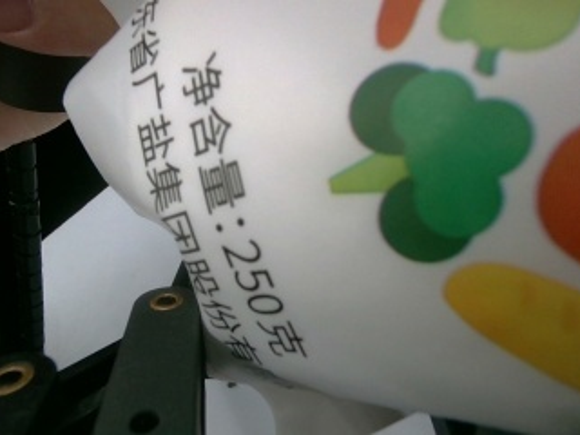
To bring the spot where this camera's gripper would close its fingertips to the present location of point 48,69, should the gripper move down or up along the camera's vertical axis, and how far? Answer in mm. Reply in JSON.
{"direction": "up", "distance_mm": 46}

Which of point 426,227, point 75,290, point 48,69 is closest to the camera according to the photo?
point 426,227

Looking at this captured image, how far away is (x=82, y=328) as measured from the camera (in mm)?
256

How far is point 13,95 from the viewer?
0.341ft

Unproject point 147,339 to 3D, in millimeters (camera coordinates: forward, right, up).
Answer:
(74, -27, -23)

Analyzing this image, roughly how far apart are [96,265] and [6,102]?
8.65 inches

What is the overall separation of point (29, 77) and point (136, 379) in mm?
87

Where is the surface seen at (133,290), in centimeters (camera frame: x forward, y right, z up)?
(26.0, -10.6, -5.0)

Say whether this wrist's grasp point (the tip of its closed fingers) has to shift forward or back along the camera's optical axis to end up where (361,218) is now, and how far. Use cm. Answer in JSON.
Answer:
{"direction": "back", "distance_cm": 5.9}

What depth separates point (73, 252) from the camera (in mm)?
332

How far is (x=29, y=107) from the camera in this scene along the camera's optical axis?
108 mm

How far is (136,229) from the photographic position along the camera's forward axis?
0.31 meters

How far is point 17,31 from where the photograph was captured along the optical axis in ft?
0.28

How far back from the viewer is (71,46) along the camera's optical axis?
0.10 m

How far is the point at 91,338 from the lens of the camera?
24.5 cm

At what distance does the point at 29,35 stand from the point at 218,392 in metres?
0.16

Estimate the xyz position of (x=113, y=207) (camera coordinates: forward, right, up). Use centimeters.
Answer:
(35.7, -16.5, 0.9)

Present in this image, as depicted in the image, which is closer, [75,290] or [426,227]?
[426,227]

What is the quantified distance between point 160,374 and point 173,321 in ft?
0.05

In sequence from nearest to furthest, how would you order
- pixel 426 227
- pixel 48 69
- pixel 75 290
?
pixel 426 227 → pixel 48 69 → pixel 75 290

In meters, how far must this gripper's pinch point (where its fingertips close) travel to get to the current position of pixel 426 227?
0.06

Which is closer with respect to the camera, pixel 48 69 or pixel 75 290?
pixel 48 69

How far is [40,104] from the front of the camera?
107 millimetres

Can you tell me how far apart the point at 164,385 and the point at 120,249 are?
26.4 centimetres

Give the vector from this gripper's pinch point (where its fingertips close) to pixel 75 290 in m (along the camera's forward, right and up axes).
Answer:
(0.179, -0.167, -0.050)

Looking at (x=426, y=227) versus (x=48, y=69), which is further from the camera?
(x=48, y=69)

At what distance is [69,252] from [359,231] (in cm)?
34.9
